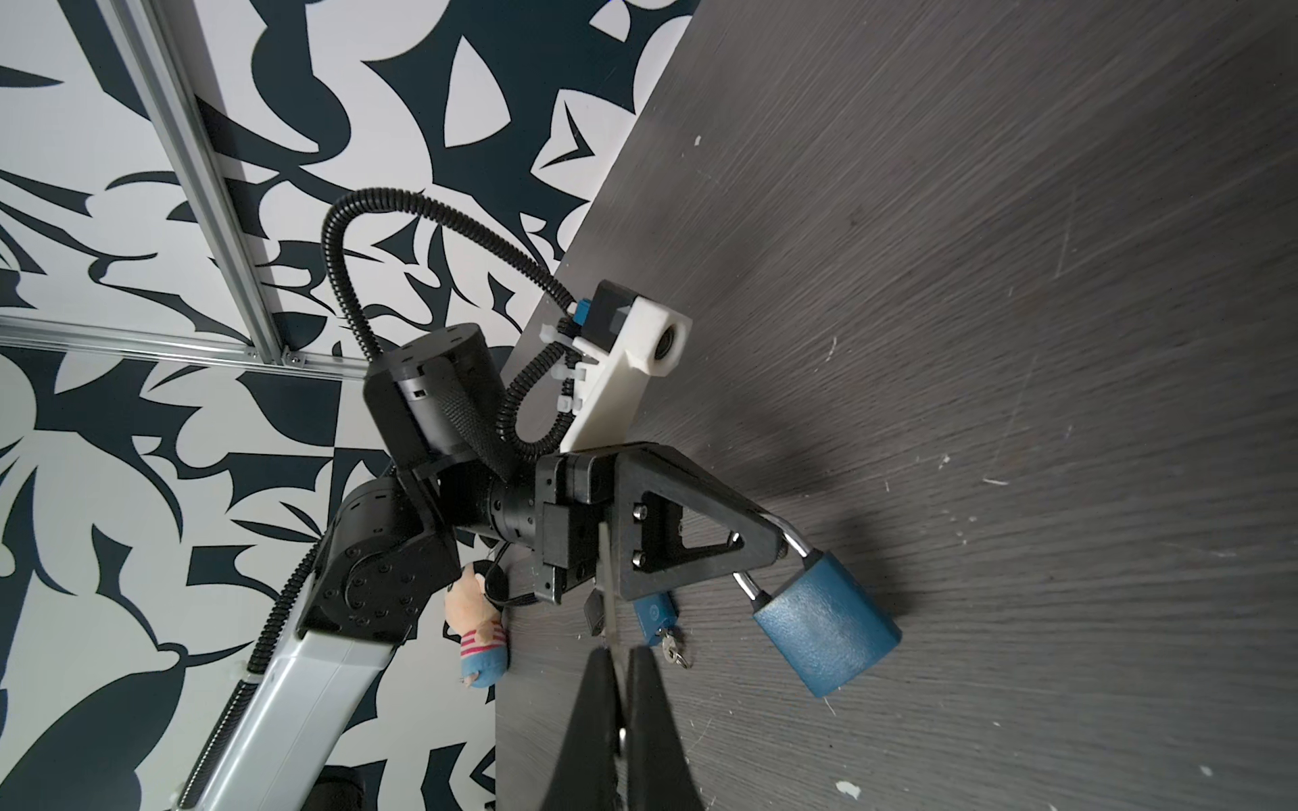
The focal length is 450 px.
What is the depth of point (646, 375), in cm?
23.9
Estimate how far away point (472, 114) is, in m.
0.485
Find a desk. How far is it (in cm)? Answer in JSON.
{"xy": [984, 281], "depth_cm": 17.2}
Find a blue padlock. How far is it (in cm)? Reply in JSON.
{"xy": [825, 626], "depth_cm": 18.9}
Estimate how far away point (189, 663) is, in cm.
68.2
